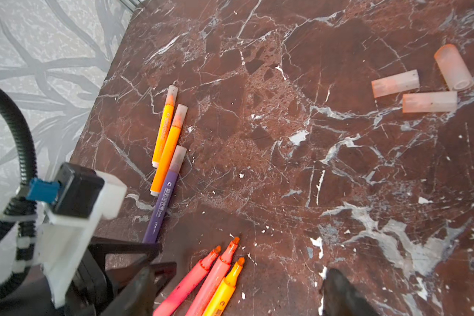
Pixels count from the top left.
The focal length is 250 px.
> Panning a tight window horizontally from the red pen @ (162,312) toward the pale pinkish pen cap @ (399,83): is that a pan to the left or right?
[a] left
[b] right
b
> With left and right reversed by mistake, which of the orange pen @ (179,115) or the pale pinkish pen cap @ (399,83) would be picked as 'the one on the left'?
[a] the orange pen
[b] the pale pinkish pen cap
b
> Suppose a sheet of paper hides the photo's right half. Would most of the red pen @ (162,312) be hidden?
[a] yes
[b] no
b
